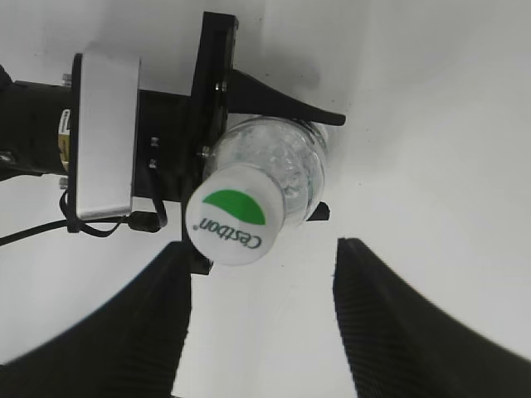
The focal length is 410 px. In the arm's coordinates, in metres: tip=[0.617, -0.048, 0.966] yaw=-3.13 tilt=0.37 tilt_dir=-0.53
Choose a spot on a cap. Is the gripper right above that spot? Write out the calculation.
Cap: at (234, 214)
Where the gripper would land: (297, 222)
Offset right in the picture ≈ -0.010 m
Offset up in the picture ≈ 0.016 m
Picture right, in the arm's axes = (cos(yaw), sin(yaw)) = (cos(-3.13), sin(-3.13)) = (-1.000, -0.012)
Picture up, in the arm's axes = (-sin(yaw), cos(yaw)) = (0.012, -1.000)
Move = offset right × picture right + offset up × picture up = -0.010 × (-1.000, -0.012) + 0.016 × (0.012, -1.000) = (0.010, -0.016) m
Goal = tip + move = (0.617, -0.048) + (0.010, -0.016) = (0.627, -0.064) m
Distance to move = √(0.010² + (-0.016)²) = 0.019 m
Lined up (within 0.02 m)? 0.019 < 0.02, so yes
